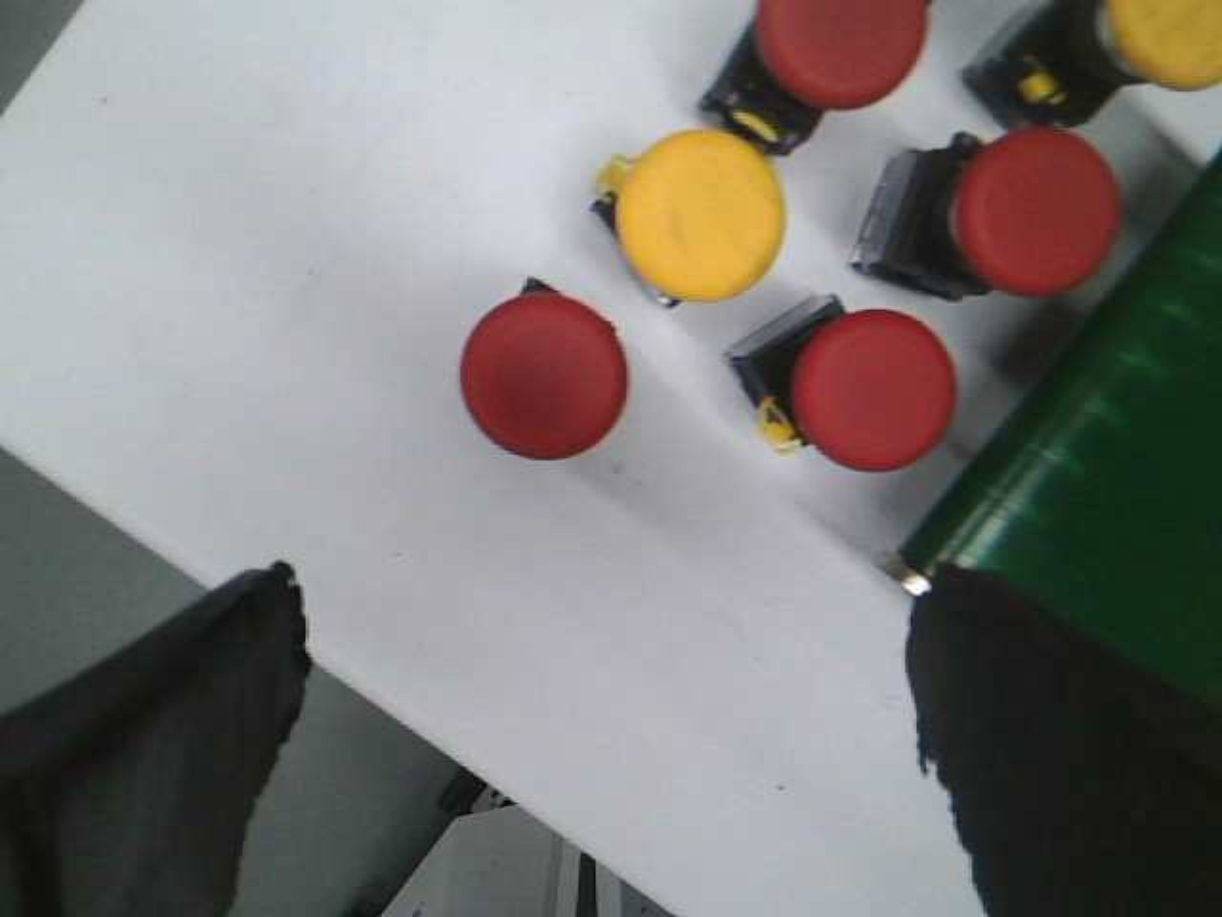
> Distance of the red button at 545,363 from the lens? Measure in mm. A rough figure will do. Number only.
209
> What's the grasp width for the yellow button at 701,199? Measure in mm. A rough figure will do. Number only.
37
> Give me the width of the red button at 545,363, please. Measure in mm. A rough figure will do. Number only.
37
> How far away does the yellow button at 701,199 sit from the point where this was shot? Measure in mm. A rough figure will do. Number only.
208
